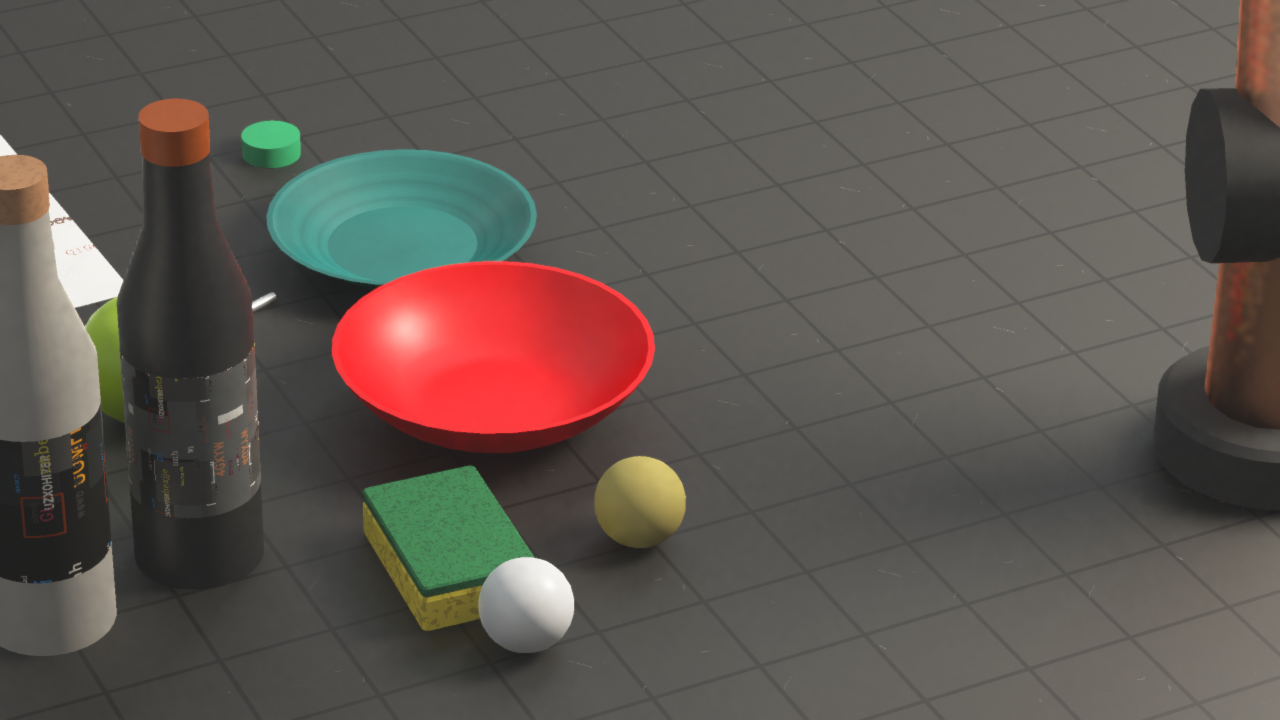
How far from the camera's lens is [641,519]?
5.518ft

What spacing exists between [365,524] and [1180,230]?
1.685ft

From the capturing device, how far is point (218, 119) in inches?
80.77

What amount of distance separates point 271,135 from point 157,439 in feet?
1.348

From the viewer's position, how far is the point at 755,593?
1679 millimetres

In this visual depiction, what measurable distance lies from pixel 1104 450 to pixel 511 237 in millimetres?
340

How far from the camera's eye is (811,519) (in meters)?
1.730

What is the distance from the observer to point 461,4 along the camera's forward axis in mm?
2176

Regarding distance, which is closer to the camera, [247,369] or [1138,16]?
[247,369]

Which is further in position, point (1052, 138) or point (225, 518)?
point (1052, 138)

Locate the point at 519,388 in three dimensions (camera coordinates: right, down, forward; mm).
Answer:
(-60, 14, 1815)

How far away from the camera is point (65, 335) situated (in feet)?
5.122

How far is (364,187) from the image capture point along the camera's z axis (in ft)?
6.453

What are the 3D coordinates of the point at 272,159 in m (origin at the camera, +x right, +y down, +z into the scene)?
(-0.202, -0.110, 2.002)

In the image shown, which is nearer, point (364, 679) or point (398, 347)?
point (364, 679)

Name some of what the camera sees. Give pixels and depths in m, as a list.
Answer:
- ball [640,502]: 1.681 m
- sponge [440,541]: 1.665 m

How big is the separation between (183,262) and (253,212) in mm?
373

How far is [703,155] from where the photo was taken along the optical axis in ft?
6.646
